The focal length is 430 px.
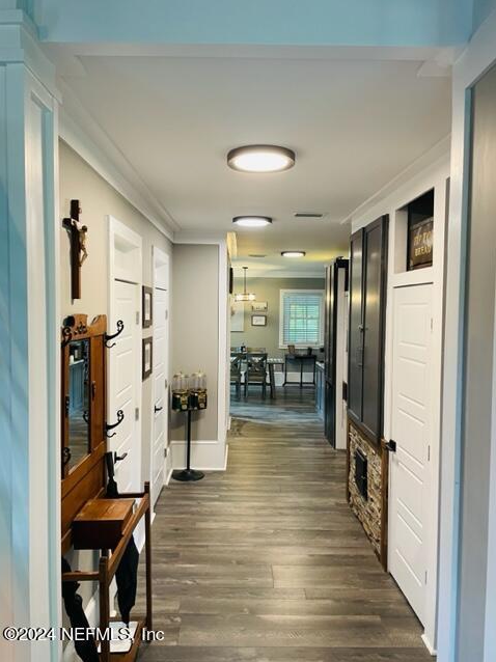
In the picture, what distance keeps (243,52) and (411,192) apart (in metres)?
1.68

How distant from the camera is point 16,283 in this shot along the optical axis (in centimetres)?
108

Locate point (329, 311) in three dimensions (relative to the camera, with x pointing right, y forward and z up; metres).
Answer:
(1.12, 5.95, 0.26)

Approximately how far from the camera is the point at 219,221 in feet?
13.1

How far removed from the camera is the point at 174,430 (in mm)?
4844

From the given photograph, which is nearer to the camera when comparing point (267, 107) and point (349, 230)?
point (267, 107)

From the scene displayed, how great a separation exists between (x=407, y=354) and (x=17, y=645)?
7.53ft

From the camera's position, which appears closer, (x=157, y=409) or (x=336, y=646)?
(x=336, y=646)

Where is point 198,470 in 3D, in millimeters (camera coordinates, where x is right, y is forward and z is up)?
(-548, 4805, -1554)

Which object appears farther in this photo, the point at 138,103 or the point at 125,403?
the point at 125,403

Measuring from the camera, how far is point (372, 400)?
126 inches

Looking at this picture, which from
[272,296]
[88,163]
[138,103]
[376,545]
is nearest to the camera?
[138,103]

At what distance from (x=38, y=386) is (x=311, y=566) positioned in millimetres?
2581

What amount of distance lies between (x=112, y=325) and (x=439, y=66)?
1915mm

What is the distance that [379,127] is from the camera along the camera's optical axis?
1788mm

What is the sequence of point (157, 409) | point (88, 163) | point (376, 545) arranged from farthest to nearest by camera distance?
point (157, 409) → point (376, 545) → point (88, 163)

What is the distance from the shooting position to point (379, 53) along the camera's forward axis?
116 cm

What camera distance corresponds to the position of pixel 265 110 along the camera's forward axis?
5.40 feet

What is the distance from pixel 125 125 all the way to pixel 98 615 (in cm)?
239

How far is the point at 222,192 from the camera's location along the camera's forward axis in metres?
2.90

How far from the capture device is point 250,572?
2.93m

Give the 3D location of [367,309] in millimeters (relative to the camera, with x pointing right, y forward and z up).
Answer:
(922, 3318, 163)

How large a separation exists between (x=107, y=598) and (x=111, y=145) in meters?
1.96
